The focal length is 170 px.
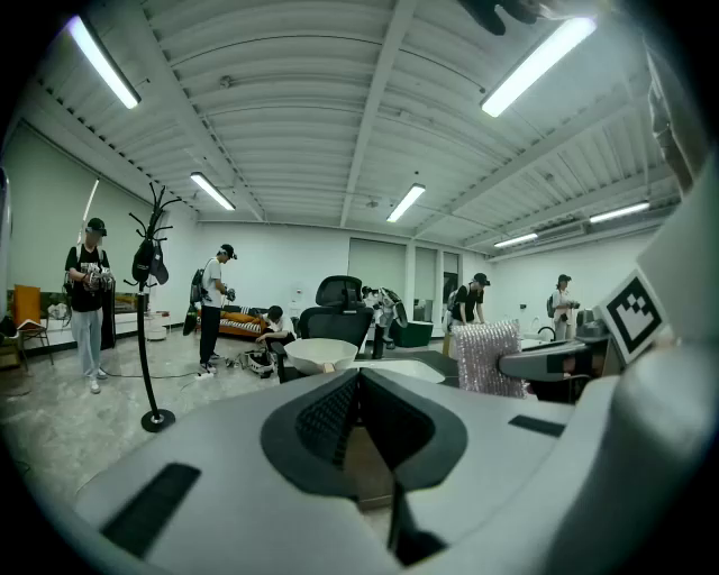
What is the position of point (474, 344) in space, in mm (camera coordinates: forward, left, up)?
(181, -145, -72)

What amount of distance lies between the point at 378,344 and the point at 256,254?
3850mm

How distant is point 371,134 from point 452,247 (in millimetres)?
4155

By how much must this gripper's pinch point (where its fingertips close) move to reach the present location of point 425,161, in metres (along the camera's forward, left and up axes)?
(1.740, -0.874, 1.715)

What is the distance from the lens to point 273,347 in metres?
1.06

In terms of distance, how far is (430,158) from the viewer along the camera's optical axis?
5.901ft

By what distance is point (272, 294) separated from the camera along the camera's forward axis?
3669 millimetres

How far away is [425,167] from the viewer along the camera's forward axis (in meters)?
1.98

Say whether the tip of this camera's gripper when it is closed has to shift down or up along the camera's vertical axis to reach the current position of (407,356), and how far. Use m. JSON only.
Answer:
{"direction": "down", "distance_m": 0.341}

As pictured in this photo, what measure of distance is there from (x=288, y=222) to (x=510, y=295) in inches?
253.43

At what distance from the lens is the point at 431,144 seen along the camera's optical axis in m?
1.55

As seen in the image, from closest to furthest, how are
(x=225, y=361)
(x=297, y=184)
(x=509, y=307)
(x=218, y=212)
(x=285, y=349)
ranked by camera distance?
(x=285, y=349) → (x=225, y=361) → (x=297, y=184) → (x=218, y=212) → (x=509, y=307)

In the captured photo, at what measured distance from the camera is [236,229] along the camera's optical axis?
348.1cm

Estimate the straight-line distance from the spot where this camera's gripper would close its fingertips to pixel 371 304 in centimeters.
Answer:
299.4

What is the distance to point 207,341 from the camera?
5.333ft

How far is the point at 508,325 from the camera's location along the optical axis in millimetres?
175

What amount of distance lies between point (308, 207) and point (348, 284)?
3009 mm

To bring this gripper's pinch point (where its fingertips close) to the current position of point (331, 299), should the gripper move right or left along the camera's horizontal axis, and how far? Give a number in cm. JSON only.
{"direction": "left", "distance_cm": 15.9}

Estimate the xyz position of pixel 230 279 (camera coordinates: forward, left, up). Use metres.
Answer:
(3.452, 3.022, 0.175)

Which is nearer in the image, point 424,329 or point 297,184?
point 297,184

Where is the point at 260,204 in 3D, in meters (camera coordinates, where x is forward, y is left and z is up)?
(3.144, 2.123, 1.764)

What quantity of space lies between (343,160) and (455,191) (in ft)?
6.19

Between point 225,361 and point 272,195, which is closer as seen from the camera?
point 225,361

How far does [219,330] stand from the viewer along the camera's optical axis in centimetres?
288.8

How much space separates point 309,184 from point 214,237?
2.89 meters

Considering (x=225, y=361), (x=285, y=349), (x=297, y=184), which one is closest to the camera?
(x=285, y=349)

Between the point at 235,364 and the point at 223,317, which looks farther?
the point at 223,317
